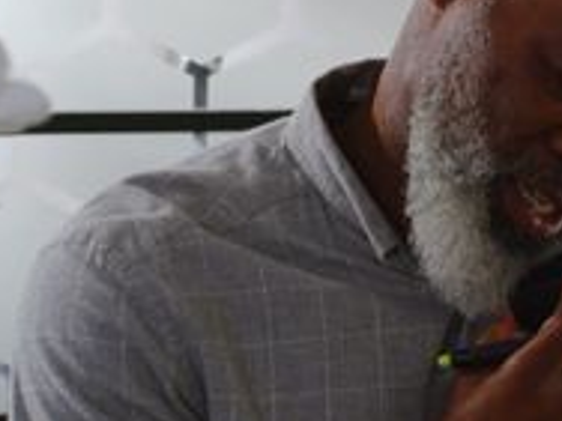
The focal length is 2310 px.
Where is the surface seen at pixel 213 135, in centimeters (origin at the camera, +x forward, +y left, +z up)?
(282, 8, 9)

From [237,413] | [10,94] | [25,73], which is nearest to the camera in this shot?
[10,94]

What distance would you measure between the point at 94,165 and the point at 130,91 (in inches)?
3.9

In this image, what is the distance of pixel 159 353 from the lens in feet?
5.39

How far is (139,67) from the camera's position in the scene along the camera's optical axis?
278 cm

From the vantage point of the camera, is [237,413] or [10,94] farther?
[237,413]

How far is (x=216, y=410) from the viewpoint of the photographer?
1.66 metres

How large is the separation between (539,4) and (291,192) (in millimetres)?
257

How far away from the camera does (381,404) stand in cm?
171

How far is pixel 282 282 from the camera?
1.71m

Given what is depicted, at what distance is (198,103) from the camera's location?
111 inches

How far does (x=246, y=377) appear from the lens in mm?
1680

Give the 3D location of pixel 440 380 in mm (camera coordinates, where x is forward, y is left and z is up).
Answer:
(1727, -119, -127)

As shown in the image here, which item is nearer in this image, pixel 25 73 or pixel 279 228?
pixel 279 228

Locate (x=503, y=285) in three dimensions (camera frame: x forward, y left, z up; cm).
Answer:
(169, -16, -5)

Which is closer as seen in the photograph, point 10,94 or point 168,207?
point 10,94

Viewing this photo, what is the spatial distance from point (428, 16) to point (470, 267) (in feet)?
0.64

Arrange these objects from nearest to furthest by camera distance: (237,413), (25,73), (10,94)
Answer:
(10,94) → (237,413) → (25,73)

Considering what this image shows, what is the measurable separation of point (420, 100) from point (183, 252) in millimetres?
208

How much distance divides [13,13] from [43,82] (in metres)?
0.10

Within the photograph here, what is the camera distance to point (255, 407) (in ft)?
5.50

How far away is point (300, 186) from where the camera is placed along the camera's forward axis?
1.77 metres

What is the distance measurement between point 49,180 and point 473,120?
1173 mm
